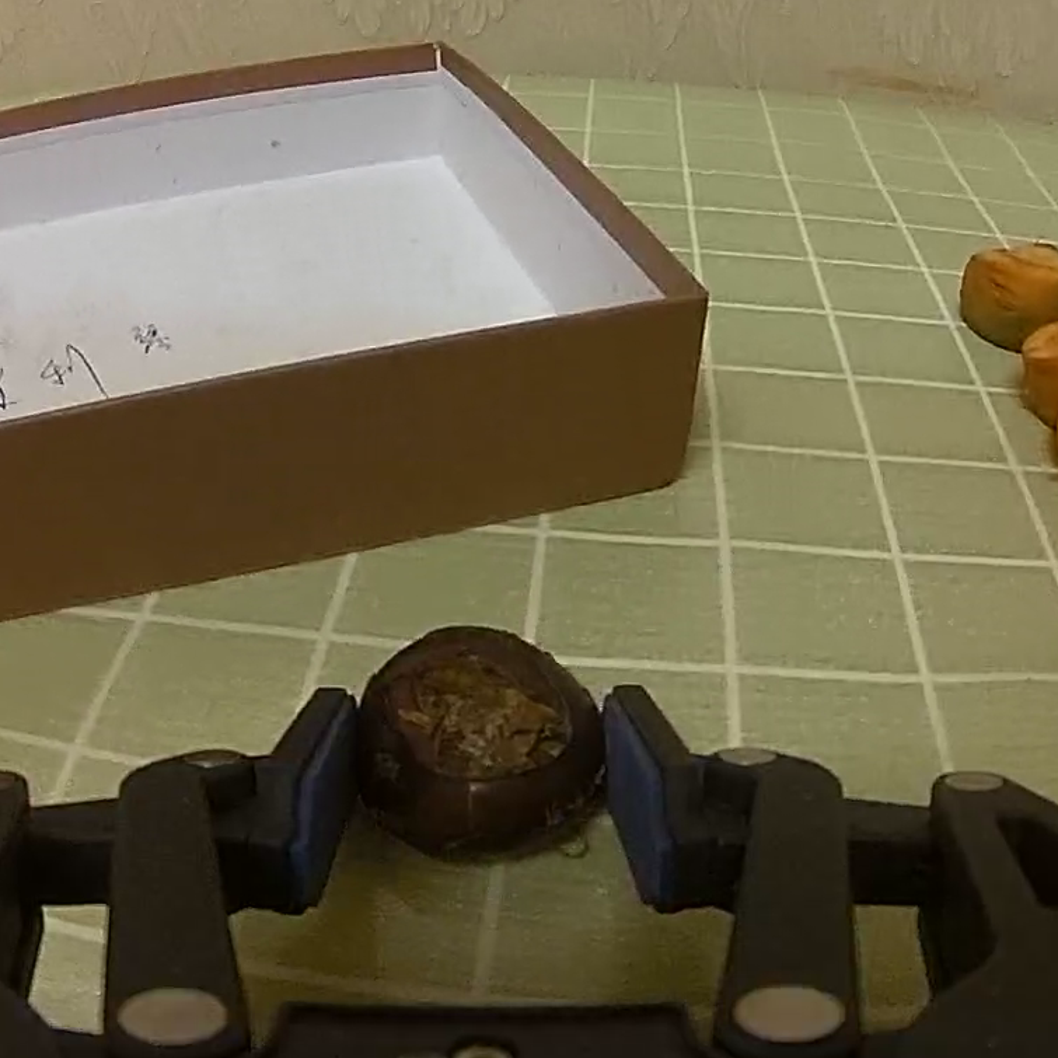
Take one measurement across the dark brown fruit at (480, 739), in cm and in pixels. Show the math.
True size: about 3.3 cm
Edge pixels: (480, 628), (480, 852)
Size in the image = 852 - 628 = 224 px
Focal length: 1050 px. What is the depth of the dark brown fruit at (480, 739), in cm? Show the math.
Distance = focal length * true size / size in the image = 1050 * 3.3 / 224 = 15.5 cm
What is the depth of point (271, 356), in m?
0.27
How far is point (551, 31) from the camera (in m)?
0.47
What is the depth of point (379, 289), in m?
0.30
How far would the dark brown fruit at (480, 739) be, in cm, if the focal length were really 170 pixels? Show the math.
Distance = focal length * true size / size in the image = 170 * 3.3 / 224 = 2.5 cm
